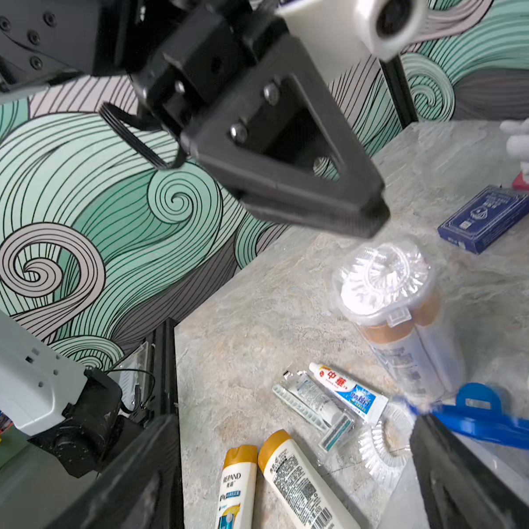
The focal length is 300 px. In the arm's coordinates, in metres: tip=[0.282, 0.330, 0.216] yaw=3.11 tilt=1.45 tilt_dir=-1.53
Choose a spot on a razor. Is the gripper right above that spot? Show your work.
Razor: at (315, 408)
Where the gripper would land: below the picture
Error right in the picture ≈ -0.080 m
Error up in the picture ≈ 0.136 m
Picture right, in the arm's axes = (cos(yaw), sin(yaw)) = (cos(3.11), sin(3.11)) = (-1.000, 0.032)
Picture up, in the arm's axes = (-sin(yaw), cos(yaw)) = (-0.032, -1.000)
Move = error right * picture right + error up * picture up = -0.080 * (-1.000, 0.032) + 0.136 * (-0.032, -1.000) = (0.076, -0.139) m
Goal = tip + move = (0.282, 0.330) + (0.076, -0.139) = (0.358, 0.191) m
Length of the move = sqrt(0.076^2 + (-0.139)^2) = 0.158 m
Lined up (within 0.02 m)? 0.158 >= 0.02, so no
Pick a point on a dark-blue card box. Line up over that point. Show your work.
Dark-blue card box: at (486, 224)
Where the gripper would land: below the picture
Error right in the picture ≈ 0.175 m
Error up in the picture ≈ 0.280 m
Picture right, in the arm's axes = (cos(yaw), sin(yaw)) = (cos(3.11), sin(3.11)) = (-1.000, 0.032)
Picture up, in the arm's axes = (-sin(yaw), cos(yaw)) = (-0.032, -1.000)
Move = error right * picture right + error up * picture up = 0.175 * (-1.000, 0.032) + 0.280 * (-0.032, -1.000) = (-0.184, -0.274) m
Goal = tip + move = (0.282, 0.330) + (-0.184, -0.274) = (0.098, 0.056) m
Length of the move = sqrt((-0.184)^2 + (-0.274)^2) = 0.330 m
Lined up before the move (within 0.02 m)? 0.330 >= 0.02, so no
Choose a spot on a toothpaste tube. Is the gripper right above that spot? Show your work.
Toothpaste tube: at (347, 389)
Where the gripper would land: below the picture
Error right in the picture ≈ -0.039 m
Error up in the picture ≈ 0.141 m
Picture right, in the arm's axes = (cos(yaw), sin(yaw)) = (cos(3.11), sin(3.11)) = (-1.000, 0.032)
Picture up, in the arm's axes = (-sin(yaw), cos(yaw)) = (-0.032, -1.000)
Move = error right * picture right + error up * picture up = -0.039 * (-1.000, 0.032) + 0.141 * (-0.032, -1.000) = (0.034, -0.142) m
Goal = tip + move = (0.282, 0.330) + (0.034, -0.142) = (0.316, 0.188) m
Length of the move = sqrt(0.034^2 + (-0.142)^2) = 0.146 m
Lined up (within 0.02 m)? 0.146 >= 0.02, so no
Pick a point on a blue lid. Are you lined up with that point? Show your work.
Blue lid: at (498, 421)
Where the gripper would land: below the picture
Error right in the picture ≈ 0.078 m
Error up in the picture ≈ 0.073 m
Picture right, in the arm's axes = (cos(yaw), sin(yaw)) = (cos(3.11), sin(3.11)) = (-1.000, 0.032)
Picture up, in the arm's axes = (-sin(yaw), cos(yaw)) = (-0.032, -1.000)
Move = error right * picture right + error up * picture up = 0.078 * (-1.000, 0.032) + 0.073 * (-0.032, -1.000) = (-0.080, -0.071) m
Goal = tip + move = (0.282, 0.330) + (-0.080, -0.071) = (0.202, 0.259) m
Length of the move = sqrt((-0.080)^2 + (-0.071)^2) = 0.107 m
Lined up (within 0.02 m)? 0.107 >= 0.02, so no
